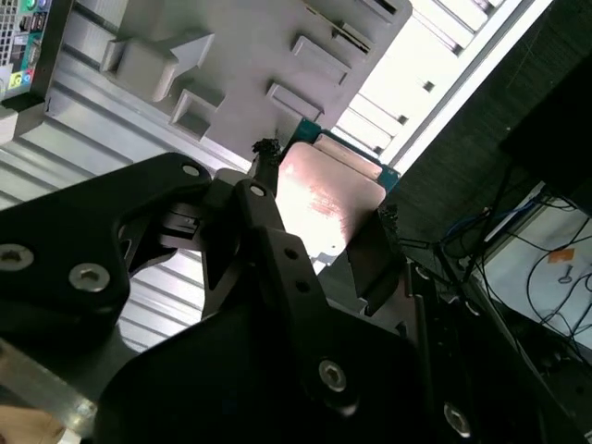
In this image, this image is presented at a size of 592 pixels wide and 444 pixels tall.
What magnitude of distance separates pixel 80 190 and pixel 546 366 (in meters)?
2.213

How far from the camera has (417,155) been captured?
0.397 metres

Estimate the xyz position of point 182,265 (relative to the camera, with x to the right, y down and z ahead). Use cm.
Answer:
(-14.6, 5.8, 48.0)

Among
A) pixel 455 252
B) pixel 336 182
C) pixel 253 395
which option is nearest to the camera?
pixel 253 395

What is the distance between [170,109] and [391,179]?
296mm

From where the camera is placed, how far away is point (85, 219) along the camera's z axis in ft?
0.242

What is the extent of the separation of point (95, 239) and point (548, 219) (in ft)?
4.866

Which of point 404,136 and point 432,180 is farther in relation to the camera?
point 432,180

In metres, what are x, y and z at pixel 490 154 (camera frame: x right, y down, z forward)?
(0.687, -0.232, 1.276)

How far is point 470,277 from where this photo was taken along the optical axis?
1.154 meters

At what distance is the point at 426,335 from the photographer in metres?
0.084

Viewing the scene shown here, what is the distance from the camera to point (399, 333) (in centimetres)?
9.1

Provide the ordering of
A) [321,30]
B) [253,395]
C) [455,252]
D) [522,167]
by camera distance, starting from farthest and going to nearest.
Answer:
1. [455,252]
2. [522,167]
3. [321,30]
4. [253,395]

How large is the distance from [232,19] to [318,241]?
0.266 m

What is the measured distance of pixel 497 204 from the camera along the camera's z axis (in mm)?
1251

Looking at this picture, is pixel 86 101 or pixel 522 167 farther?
pixel 522 167

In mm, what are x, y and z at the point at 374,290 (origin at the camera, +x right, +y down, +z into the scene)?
(28, 25, 130)

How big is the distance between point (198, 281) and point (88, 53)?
293 millimetres

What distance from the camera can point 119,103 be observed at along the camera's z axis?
373 millimetres

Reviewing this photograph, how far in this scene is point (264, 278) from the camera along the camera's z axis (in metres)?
0.081

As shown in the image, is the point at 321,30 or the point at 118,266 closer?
the point at 118,266

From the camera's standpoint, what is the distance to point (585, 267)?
53.63 inches

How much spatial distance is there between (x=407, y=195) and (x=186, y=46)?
120.7 cm
